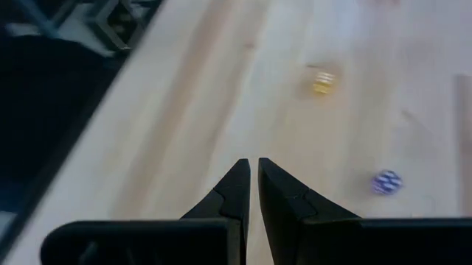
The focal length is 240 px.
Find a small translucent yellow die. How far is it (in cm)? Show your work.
Pixel: (323, 85)
Endpoints: (315, 80), (334, 86)
Size in pixels = √((334 - 315)² + (86 - 80)²) = 20 px
Real size ≈ 1.8 cm
Distance = focal length × real size / size in pixels = 240 × 1.8 / 20 = 21.6 cm
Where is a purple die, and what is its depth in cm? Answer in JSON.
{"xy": [387, 183], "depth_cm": 16.8}
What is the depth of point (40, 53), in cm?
32.1
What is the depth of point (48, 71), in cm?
29.8
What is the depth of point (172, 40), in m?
0.280
